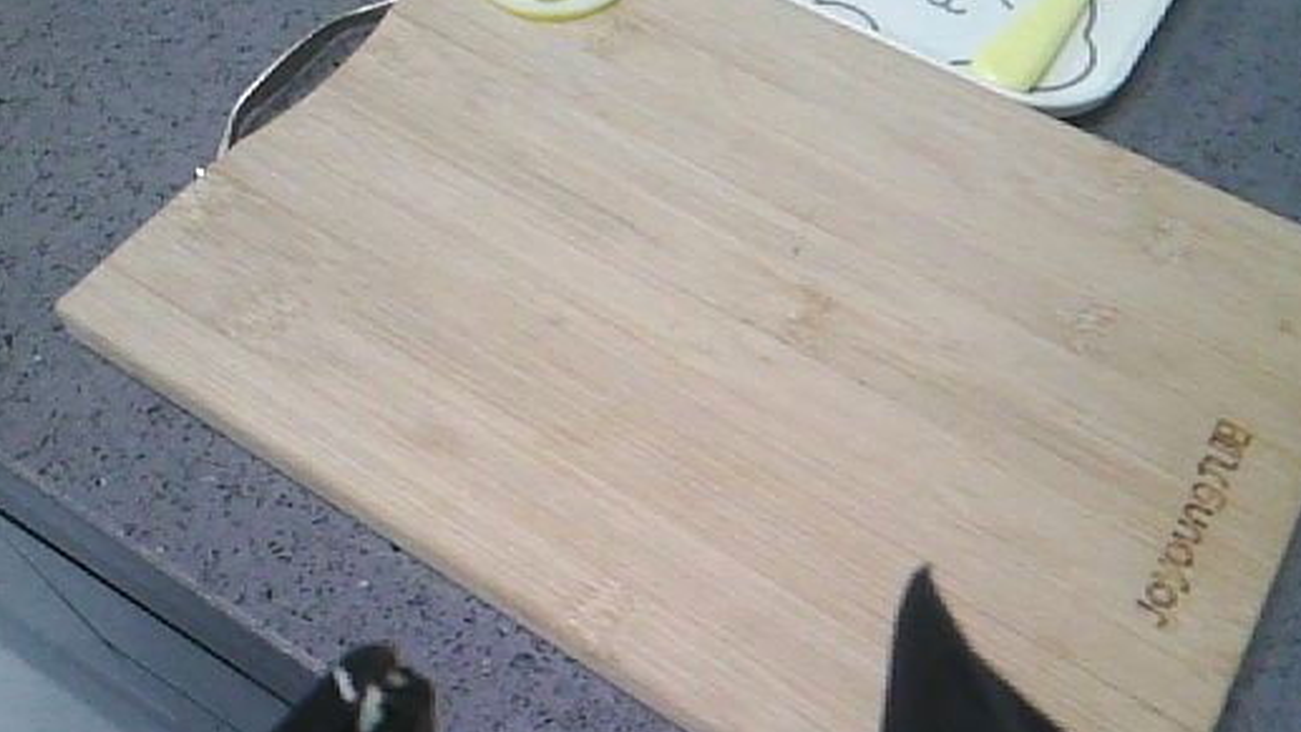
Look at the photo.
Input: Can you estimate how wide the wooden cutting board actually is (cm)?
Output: Approximately 33 centimeters
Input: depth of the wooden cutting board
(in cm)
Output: Approximately 37 centimeters
